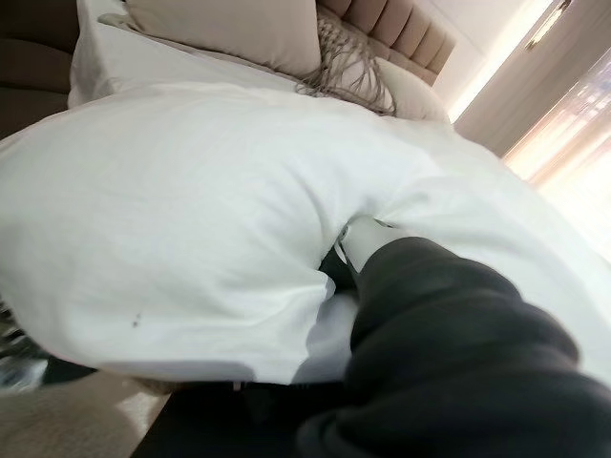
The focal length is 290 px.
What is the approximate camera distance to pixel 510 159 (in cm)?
243.6

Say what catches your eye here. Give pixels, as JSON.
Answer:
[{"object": "fringed cushion", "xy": [355, 77]}, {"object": "beige pillow", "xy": [230, 33]}, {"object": "tufted headboard", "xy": [406, 33]}, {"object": "duvet", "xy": [191, 219]}]

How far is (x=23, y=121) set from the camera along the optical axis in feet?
1.821
